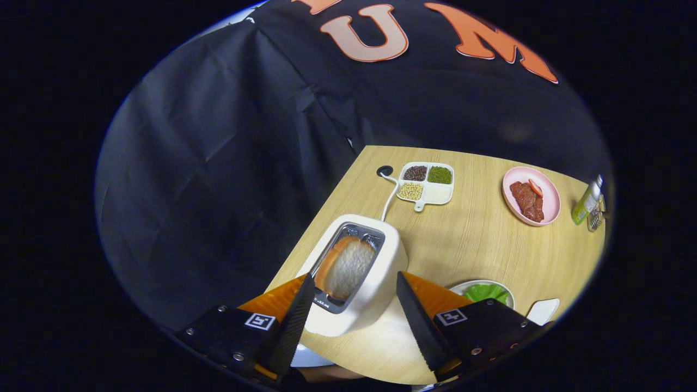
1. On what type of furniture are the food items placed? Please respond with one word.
Table
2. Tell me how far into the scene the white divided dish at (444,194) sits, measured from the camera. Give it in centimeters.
42.5 centimeters.
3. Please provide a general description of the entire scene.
A wide-angle view shows a light wooden table bearing a white toaster with bread in it, a white divided dish of grains or beans, a pink plate of meat-like food, and a dish of green leaves. Two dark and orange gripper jaws extend from the bottom of the view. Behind the table hangs a dark fabric backdrop with large orange and pale letters near the top.
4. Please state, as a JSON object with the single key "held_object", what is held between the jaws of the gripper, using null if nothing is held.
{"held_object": null}
